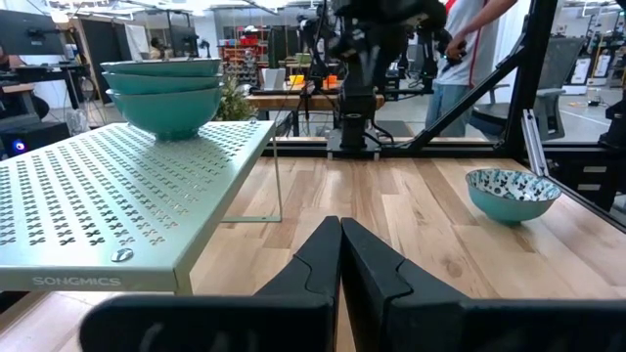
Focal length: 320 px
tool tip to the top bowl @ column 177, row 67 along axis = 24.4 cm
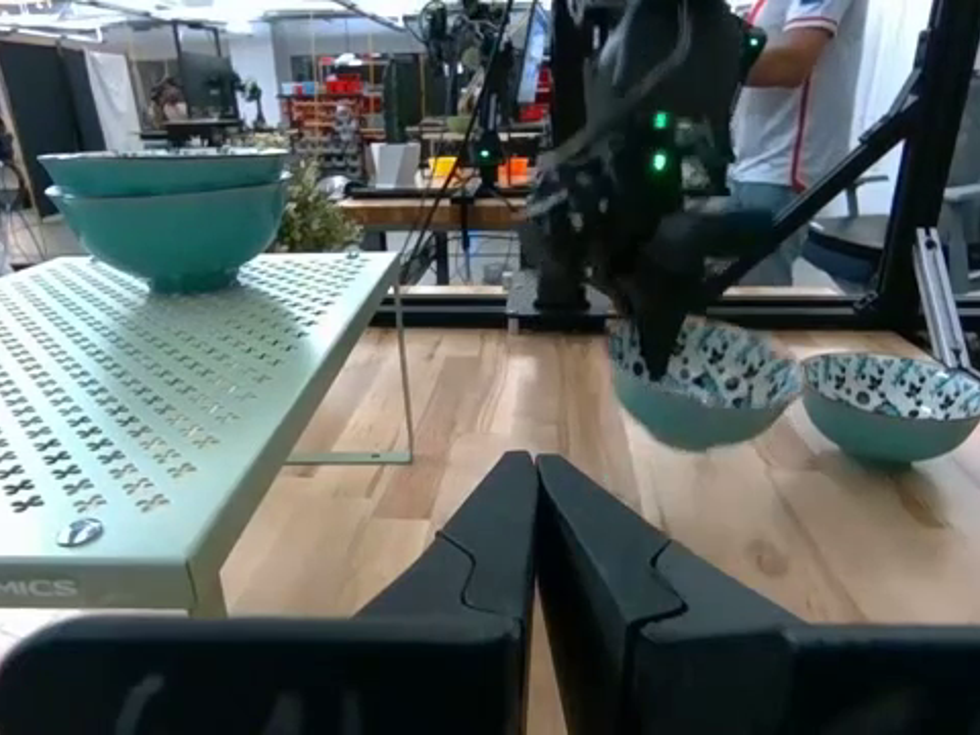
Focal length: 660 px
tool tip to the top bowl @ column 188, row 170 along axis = 23.9 cm
